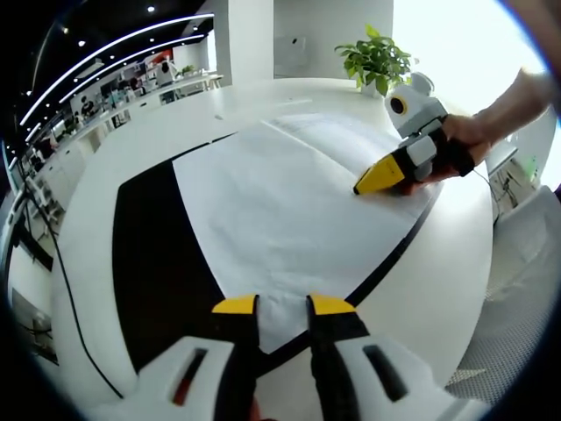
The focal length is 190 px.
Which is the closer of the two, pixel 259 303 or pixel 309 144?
pixel 259 303

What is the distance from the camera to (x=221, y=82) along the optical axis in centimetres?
232.5

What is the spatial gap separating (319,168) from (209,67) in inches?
256.40

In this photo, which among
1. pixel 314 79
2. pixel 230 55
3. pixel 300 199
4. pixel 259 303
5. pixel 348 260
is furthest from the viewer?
pixel 230 55

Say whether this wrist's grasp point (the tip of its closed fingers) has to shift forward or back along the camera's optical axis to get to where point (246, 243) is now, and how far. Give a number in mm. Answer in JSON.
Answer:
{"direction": "forward", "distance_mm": 36}

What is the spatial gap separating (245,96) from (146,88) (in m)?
4.20

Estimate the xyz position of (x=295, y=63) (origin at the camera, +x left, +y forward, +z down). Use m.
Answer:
(-0.227, 2.478, -2.579)

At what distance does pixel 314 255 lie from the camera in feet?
0.47

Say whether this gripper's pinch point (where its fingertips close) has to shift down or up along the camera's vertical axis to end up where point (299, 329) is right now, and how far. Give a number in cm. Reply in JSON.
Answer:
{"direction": "down", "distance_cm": 2.0}

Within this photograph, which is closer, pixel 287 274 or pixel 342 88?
pixel 287 274

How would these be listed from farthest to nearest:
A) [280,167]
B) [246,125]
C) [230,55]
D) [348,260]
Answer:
[230,55]
[246,125]
[280,167]
[348,260]

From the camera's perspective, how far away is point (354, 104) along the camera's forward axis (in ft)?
1.63

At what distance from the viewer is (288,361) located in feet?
0.29

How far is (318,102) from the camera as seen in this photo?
0.48 metres

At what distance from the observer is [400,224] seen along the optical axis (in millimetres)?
158

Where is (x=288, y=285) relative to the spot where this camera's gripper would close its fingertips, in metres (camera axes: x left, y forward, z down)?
(-0.001, 0.011, -0.004)

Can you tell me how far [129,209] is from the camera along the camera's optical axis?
0.600 feet

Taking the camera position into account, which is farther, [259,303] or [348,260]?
[348,260]

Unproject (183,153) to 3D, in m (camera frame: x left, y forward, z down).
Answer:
(0.170, 0.273, -0.099)

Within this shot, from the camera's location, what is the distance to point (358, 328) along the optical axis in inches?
2.62

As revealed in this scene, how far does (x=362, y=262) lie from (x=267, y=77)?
3170mm

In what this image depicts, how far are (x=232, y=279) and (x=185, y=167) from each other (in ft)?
0.62

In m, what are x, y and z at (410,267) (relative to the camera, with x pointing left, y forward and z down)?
(-0.115, 0.132, 0.051)

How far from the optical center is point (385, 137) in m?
0.30

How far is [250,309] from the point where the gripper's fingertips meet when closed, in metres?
0.03

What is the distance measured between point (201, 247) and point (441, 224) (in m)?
0.27

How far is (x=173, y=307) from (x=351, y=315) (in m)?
0.13
